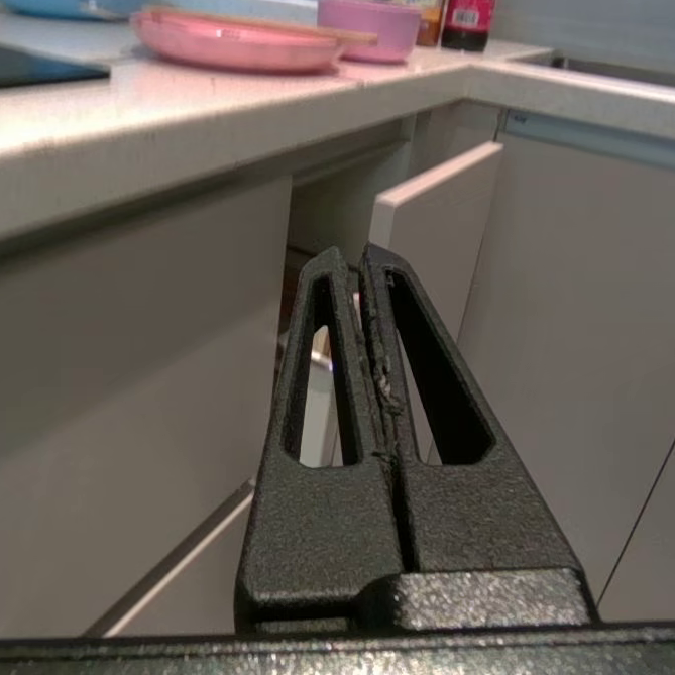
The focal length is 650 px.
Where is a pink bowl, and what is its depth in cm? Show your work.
Pixel: (361, 15)
Endpoints: (320, 25), (416, 34)
Span in pixels = √((416 - 320)² + (34 - 25)²) = 96 px
Physical span ≈ 10.0 cm
Depth = focal length × physical span / span in pixels = 650 × 10.0 / 96 = 67.7 cm
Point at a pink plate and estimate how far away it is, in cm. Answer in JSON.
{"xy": [196, 40], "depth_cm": 50.8}
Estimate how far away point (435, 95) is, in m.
0.717
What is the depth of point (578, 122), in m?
0.745
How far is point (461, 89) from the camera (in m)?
0.778
